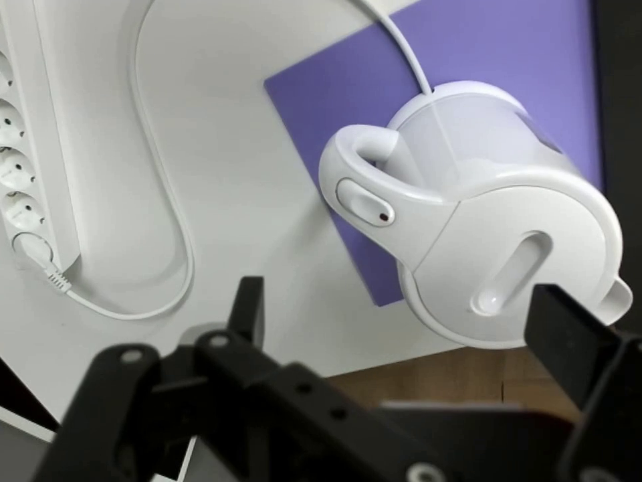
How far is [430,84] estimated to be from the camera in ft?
1.323

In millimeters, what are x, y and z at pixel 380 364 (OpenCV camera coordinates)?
(68, 142, 565)

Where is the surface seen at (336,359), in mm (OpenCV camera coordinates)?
(18, 137, 565)

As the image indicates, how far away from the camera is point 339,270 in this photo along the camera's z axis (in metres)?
0.503

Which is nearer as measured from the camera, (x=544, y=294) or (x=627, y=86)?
(x=544, y=294)

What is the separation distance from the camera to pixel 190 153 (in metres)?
0.447

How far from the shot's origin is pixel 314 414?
0.277ft

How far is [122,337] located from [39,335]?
10.3cm

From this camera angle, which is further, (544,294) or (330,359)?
(330,359)

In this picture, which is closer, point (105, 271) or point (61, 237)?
point (61, 237)

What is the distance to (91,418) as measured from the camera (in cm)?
8.7

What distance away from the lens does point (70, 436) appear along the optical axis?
83 mm

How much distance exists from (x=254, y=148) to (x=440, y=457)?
39.3 centimetres

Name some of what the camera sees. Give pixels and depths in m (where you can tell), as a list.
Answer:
- flat purple sheet [337,88]: 0.409 m
- white cord [408,53]
- white counter [250,187]: 0.461 m
- loop handle [337,157]: 0.295 m
- long white socket strip [37,134]: 0.417 m

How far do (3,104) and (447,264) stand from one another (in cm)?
38.5

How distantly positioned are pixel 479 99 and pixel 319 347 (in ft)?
1.047

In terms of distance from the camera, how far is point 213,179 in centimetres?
45.9

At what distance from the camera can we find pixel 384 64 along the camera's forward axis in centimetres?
39.8
